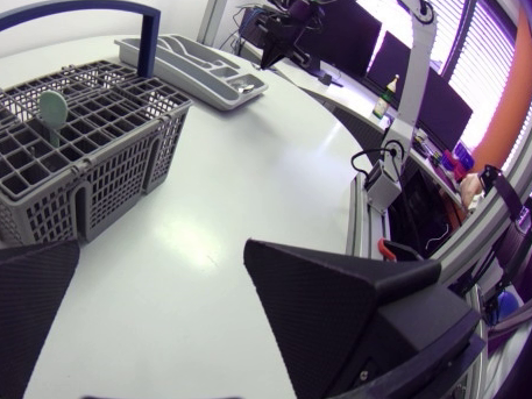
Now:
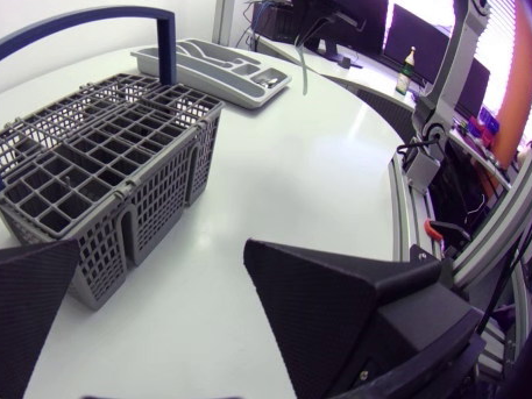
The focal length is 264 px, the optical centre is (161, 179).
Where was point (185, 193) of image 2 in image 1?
[143, 181]
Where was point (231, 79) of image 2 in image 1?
[207, 79]
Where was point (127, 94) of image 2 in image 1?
[105, 81]
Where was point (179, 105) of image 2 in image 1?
[151, 97]
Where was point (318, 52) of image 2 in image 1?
[301, 66]
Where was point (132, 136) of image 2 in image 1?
[98, 120]
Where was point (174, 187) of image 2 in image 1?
[131, 173]
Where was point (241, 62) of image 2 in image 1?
[221, 64]
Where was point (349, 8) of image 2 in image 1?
[334, 29]
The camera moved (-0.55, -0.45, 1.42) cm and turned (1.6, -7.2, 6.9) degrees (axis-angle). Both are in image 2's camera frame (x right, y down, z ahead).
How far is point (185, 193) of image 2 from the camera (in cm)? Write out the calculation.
In image 1: (143, 181)
Lens distortion: small
Corrected for the turn = (143, 181) rotated by (-1.6, 7.2, -6.9) degrees = (177, 189)
Parallax in x = 177 − 185 = -8 px, too small to triangulate
Depth by eye ≈ 28.3 cm
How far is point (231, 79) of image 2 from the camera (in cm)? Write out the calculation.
In image 1: (207, 79)
Lens distortion: too large to triangulate
Depth by eye ≈ 57.3 cm
